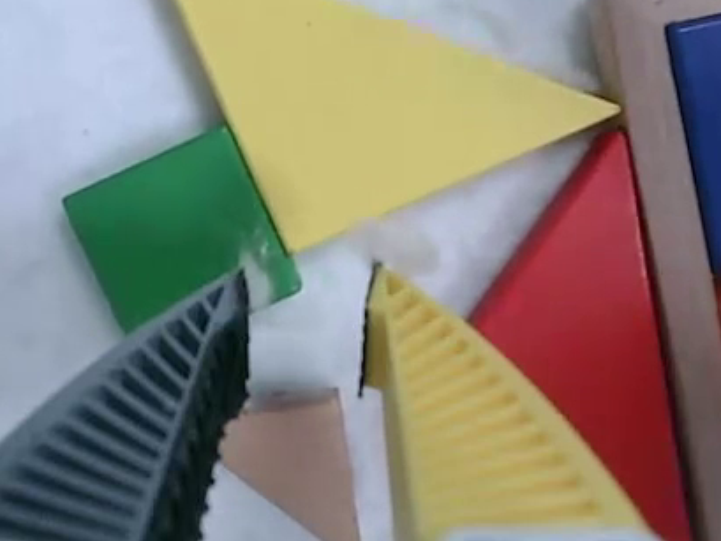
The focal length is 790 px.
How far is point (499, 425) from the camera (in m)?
0.098
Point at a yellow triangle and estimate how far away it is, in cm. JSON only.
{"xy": [348, 108], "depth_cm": 15.6}
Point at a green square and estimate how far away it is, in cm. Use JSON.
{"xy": [163, 222], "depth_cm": 15.6}
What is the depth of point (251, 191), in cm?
15.6
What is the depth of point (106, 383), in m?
0.099
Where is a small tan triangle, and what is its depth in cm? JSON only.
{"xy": [295, 460], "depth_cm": 16.3}
